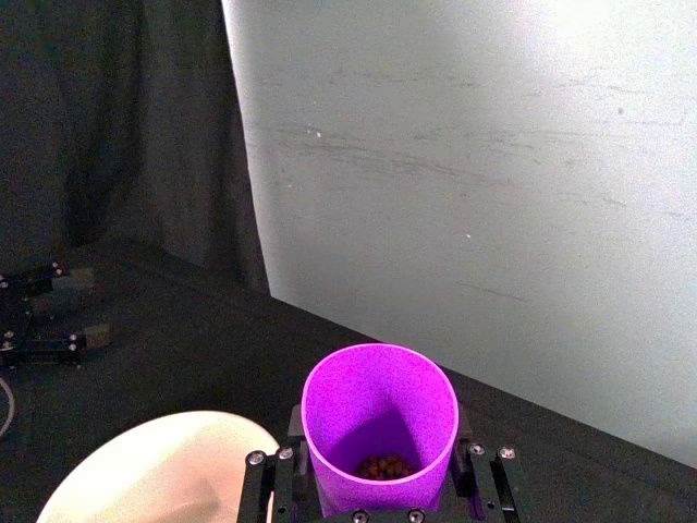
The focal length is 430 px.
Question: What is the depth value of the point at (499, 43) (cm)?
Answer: Approximately 59.2 cm

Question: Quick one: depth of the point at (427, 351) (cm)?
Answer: Approximately 84.9 cm

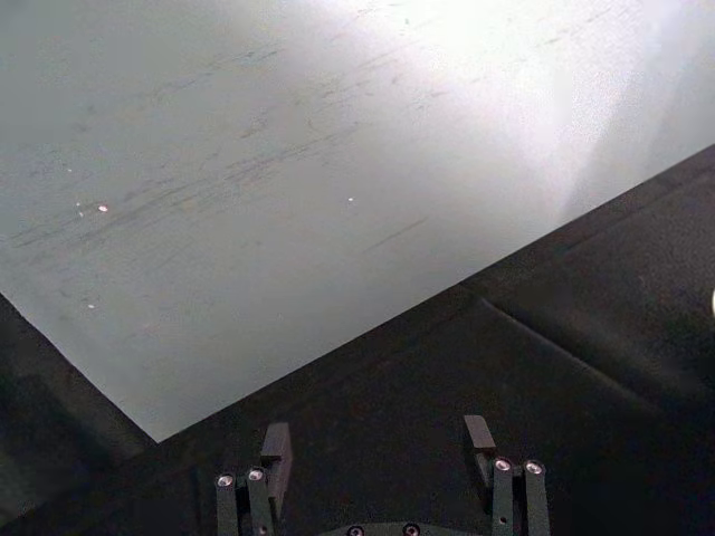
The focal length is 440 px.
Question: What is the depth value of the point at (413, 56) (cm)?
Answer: Approximately 65.9 cm

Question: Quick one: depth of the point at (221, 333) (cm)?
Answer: Approximately 68.7 cm

